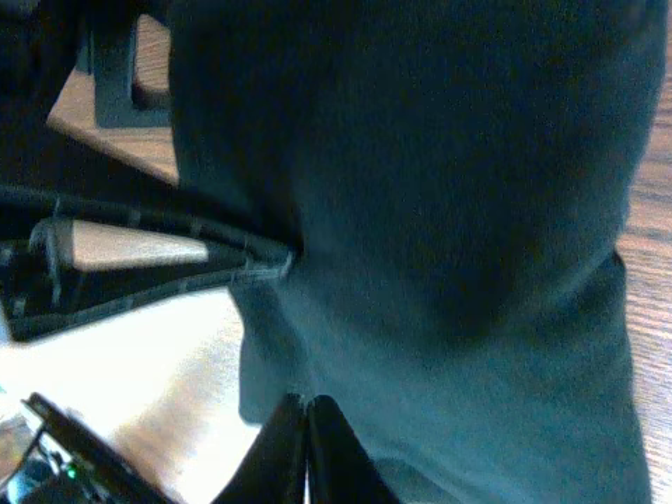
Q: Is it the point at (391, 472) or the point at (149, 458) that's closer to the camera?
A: the point at (391, 472)
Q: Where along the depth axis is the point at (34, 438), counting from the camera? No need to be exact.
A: approximately 56 centimeters
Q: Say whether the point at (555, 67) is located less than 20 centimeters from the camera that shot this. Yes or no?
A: yes
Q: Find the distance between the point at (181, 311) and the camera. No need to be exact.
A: approximately 29 centimeters
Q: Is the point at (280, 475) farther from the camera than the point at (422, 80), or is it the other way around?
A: the point at (422, 80)
